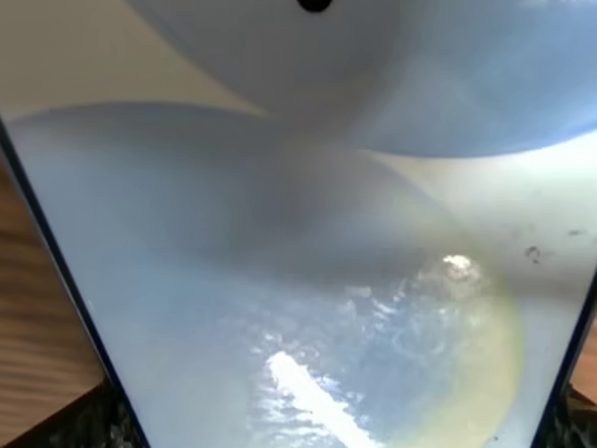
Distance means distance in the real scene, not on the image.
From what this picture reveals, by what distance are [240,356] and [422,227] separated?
34 millimetres

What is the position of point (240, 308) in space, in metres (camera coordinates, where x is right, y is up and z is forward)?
(-0.008, -0.012, 0.071)

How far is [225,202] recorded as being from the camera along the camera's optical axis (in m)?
0.06

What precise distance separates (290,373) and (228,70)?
1.81 inches

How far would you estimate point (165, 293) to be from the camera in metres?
0.07

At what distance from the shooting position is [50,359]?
9.6 cm

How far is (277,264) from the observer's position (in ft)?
0.22

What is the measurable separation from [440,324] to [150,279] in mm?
41

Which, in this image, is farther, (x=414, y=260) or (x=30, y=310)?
(x=30, y=310)

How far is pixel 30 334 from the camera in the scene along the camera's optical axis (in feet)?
0.30

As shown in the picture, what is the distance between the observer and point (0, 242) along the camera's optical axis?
8.0 cm

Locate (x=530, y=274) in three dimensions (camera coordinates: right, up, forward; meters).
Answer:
(0.031, -0.007, 0.064)

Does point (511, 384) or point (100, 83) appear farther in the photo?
point (511, 384)

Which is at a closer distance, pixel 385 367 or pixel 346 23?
pixel 346 23

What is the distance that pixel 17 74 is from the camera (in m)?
0.06

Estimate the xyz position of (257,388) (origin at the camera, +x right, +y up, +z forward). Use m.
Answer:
(-0.006, -0.026, 0.079)

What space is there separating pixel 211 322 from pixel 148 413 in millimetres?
26

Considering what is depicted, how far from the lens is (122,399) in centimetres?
8.7

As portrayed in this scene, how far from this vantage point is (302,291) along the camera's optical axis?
0.224 ft

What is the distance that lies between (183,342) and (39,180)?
0.03 m
